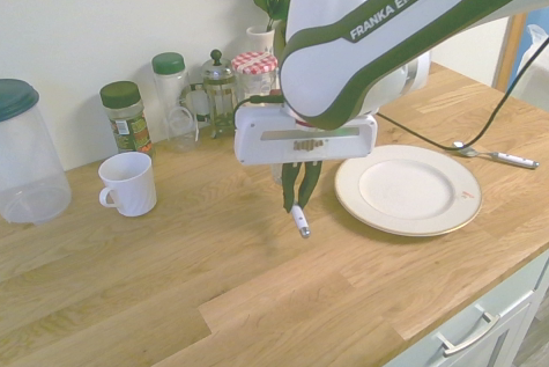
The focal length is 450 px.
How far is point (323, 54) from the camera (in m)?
0.403
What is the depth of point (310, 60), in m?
0.411
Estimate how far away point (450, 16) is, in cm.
33.5
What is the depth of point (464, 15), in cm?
33.1
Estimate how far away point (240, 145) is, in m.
0.592
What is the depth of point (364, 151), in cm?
65.5
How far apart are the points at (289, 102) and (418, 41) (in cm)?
14.1
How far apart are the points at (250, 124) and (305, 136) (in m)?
0.081
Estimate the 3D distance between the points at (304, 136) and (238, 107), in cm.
9.8
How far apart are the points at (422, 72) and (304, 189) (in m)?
0.260
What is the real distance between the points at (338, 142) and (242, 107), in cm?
14.4
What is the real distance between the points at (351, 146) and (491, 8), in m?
0.334
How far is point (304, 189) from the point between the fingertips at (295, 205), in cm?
4.2
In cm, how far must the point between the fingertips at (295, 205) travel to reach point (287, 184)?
5.6
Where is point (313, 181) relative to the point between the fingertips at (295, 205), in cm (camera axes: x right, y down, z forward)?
2.8, -3.8, -3.4
